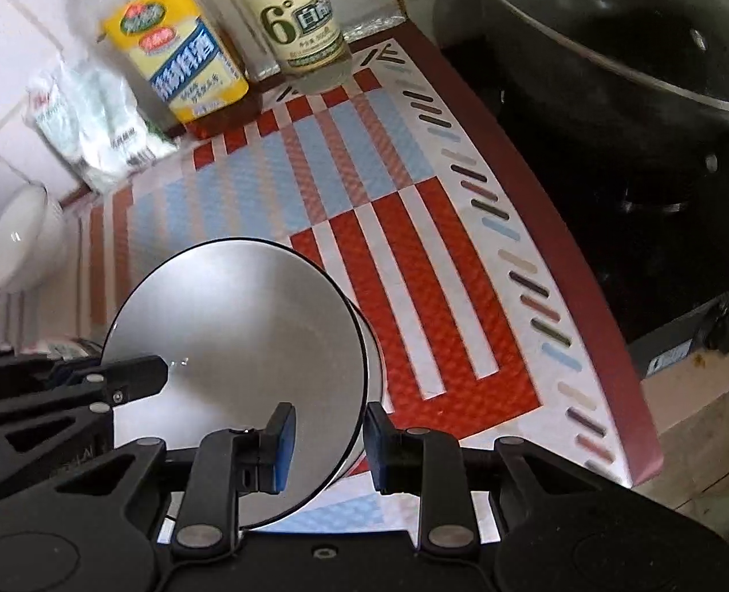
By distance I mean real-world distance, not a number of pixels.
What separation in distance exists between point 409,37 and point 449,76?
74 mm

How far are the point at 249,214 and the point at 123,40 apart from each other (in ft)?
0.587

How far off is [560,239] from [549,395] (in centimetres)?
10.2

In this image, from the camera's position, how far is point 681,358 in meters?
0.296

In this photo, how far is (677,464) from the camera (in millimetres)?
370

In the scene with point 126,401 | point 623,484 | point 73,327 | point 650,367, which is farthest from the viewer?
point 73,327

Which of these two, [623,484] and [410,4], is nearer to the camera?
[623,484]

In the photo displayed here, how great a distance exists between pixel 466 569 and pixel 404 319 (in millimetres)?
218

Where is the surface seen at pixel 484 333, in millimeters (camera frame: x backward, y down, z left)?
(-251, 22, -73)

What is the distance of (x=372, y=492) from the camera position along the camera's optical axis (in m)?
0.233

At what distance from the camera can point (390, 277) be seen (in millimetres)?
278

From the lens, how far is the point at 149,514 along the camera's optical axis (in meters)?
0.066

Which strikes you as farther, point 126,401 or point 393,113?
point 393,113

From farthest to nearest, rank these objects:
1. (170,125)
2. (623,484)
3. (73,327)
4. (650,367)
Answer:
(170,125)
(73,327)
(650,367)
(623,484)

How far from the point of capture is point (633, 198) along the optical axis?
28.3 cm

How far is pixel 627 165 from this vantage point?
0.250 meters

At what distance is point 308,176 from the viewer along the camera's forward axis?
1.059ft

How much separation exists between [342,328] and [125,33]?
11.11 inches

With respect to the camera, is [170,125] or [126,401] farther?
[170,125]

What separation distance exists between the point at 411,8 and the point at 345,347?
0.381 metres

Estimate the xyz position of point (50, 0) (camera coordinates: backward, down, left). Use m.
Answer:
(-0.219, -0.256, 0.252)

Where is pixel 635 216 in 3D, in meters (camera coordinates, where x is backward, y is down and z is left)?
(-0.293, -0.067, -0.222)

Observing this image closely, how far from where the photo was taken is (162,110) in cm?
36.9
